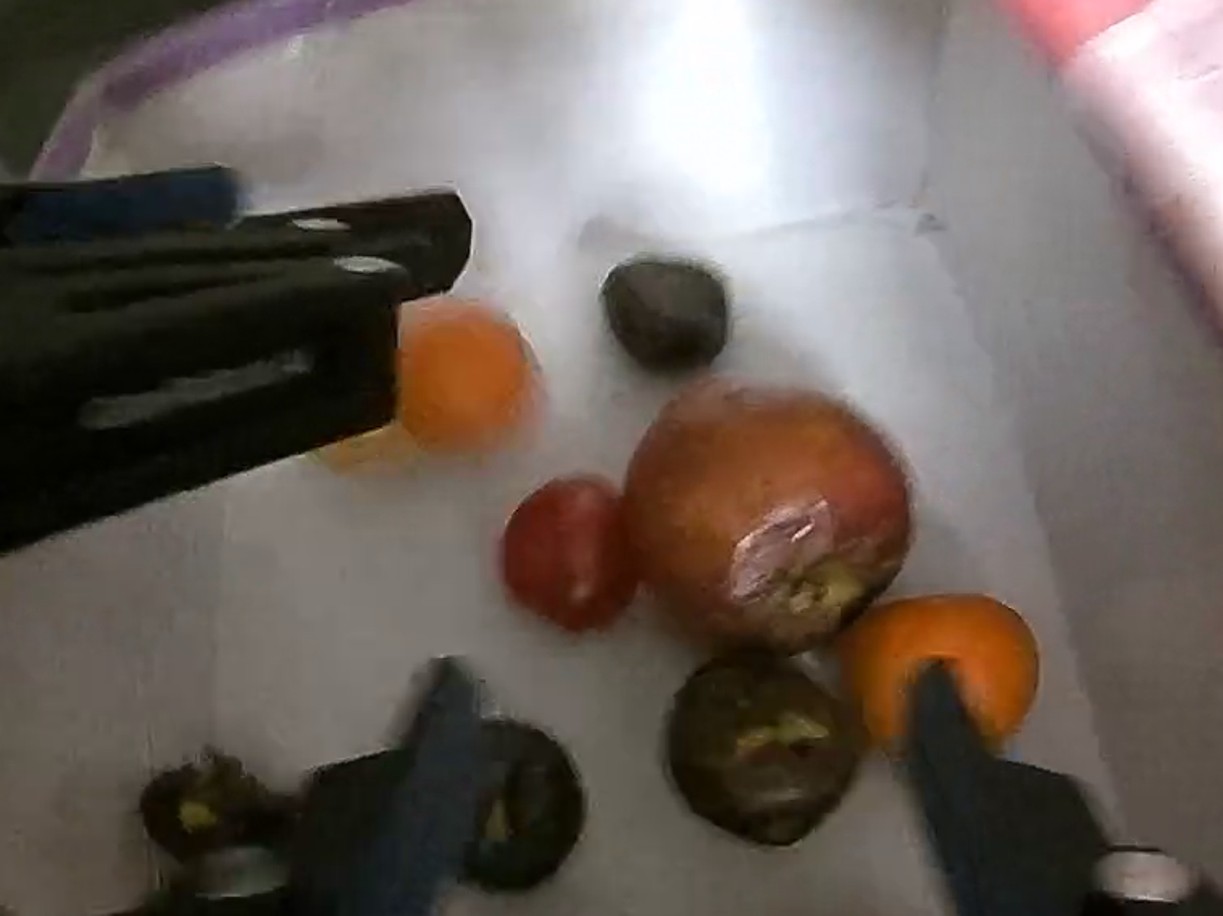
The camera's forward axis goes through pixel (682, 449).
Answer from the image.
**What is the camera-relative position of the big reddish pomegranate, in mm, with the axes x right, y down, z forward?**
(16, 17, 205)

